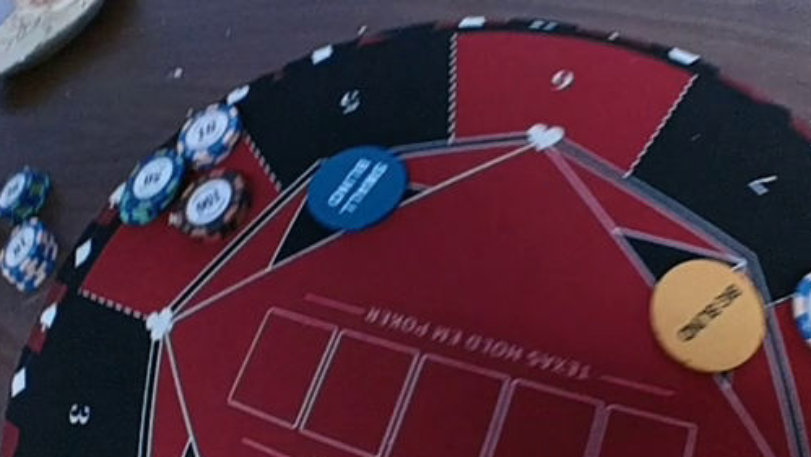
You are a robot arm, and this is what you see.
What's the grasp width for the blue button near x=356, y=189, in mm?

49

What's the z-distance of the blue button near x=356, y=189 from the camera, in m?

0.254

